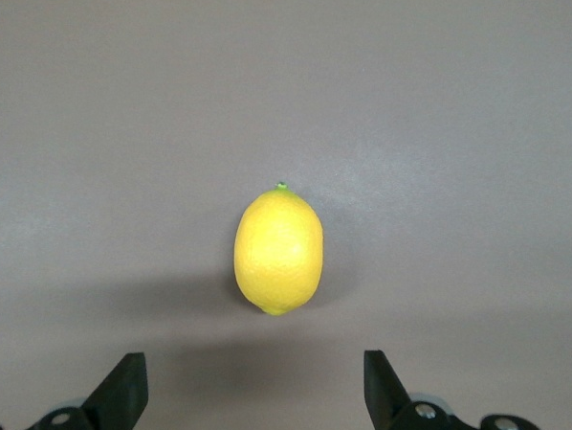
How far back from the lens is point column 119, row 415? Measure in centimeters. Roughly 12.1 centimetres
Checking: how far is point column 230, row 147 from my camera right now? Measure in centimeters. Roughly 29.8 centimetres
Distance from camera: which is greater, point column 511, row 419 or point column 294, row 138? Point column 294, row 138
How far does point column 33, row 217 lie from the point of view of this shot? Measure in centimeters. Roughly 29.5 centimetres
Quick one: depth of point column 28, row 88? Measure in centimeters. Roughly 30.1 centimetres
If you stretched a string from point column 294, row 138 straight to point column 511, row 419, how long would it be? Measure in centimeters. Roughly 23.8 centimetres
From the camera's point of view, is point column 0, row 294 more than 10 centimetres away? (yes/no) Yes
